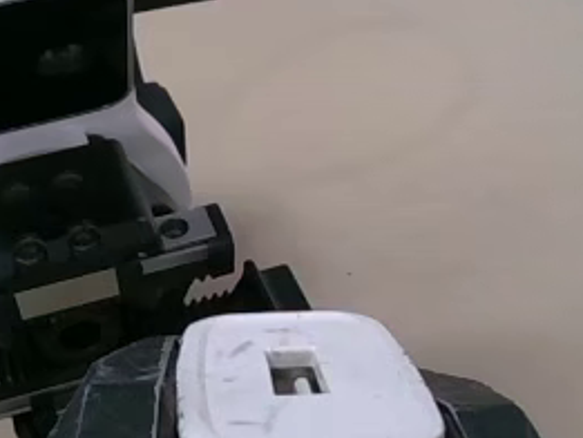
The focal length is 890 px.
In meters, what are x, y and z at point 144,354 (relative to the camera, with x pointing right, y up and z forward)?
(-0.015, -0.013, 0.086)

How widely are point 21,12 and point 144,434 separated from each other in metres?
0.08

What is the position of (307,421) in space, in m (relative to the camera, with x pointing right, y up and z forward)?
(0.001, -0.017, 0.072)

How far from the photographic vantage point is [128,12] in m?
0.14

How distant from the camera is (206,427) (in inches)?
2.81

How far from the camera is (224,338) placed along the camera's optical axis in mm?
87

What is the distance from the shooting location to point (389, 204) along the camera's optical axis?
0.29 metres

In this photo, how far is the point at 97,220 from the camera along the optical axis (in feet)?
0.53

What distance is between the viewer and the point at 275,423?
0.07 meters

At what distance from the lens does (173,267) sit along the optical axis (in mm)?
163

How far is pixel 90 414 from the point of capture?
0.240 feet

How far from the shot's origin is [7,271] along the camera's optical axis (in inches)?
5.94

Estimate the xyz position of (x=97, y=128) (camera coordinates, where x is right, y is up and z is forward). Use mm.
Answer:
(-39, 18, 177)
